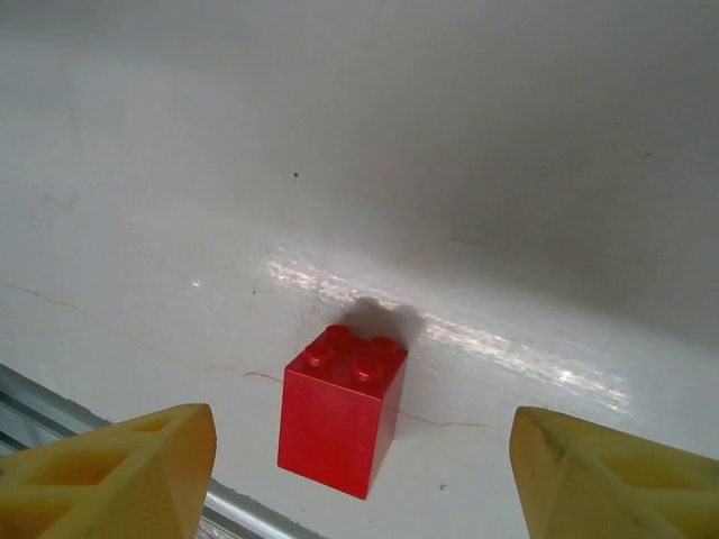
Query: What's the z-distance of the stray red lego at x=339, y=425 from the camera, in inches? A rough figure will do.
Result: Close to 5 in.
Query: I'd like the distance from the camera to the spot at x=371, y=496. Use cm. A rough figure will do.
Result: The spot at x=371, y=496 sits about 18 cm away.
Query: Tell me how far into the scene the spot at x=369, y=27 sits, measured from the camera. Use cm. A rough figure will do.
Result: About 13 cm from the camera.
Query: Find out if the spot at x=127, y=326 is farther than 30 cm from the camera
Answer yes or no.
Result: no
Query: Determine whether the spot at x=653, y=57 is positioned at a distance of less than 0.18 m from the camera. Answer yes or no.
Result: yes
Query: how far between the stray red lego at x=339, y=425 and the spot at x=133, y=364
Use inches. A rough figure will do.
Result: They're about 5 in apart.
